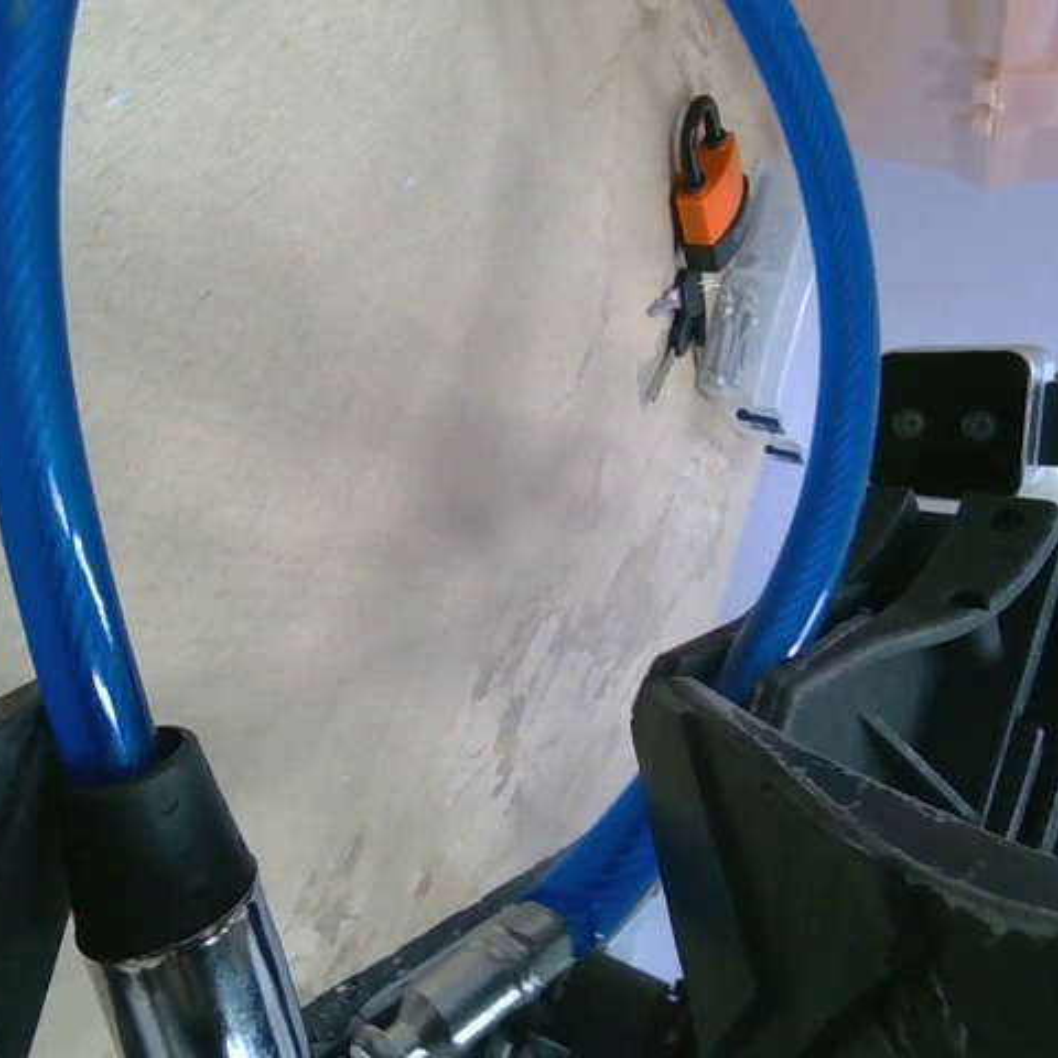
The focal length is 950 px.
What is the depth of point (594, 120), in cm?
31.4
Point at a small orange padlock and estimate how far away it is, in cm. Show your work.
Location: (708, 188)
Endpoints: (704, 272), (718, 118)
Size in pixels = √((718 - 704)² + (272 - 118)²) = 155 px
Physical size ≈ 6.3 cm
Depth = focal length · physical size / size in pixels = 950 · 6.3 / 155 = 38.6 cm
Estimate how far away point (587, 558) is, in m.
0.431
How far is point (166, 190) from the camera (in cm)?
16.7
